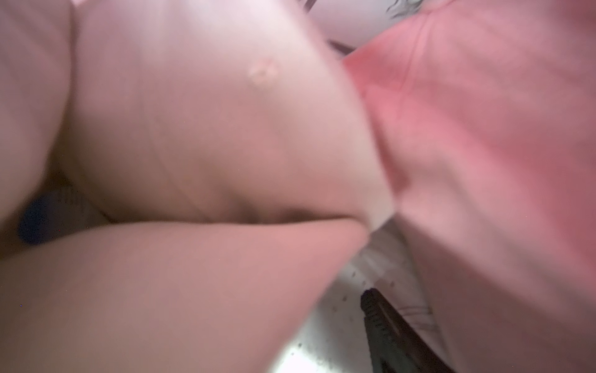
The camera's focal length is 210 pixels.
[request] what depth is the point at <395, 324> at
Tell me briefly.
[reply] The depth is 7 centimetres.
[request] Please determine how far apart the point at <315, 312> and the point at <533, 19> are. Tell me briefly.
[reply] I'd say 15 centimetres.
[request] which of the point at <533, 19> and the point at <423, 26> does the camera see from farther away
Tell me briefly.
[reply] My answer is the point at <423, 26>.
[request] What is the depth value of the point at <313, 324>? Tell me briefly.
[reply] Maybe 11 centimetres.
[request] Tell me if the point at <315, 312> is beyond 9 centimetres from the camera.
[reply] yes
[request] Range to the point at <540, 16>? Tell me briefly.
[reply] It's 8 centimetres away.
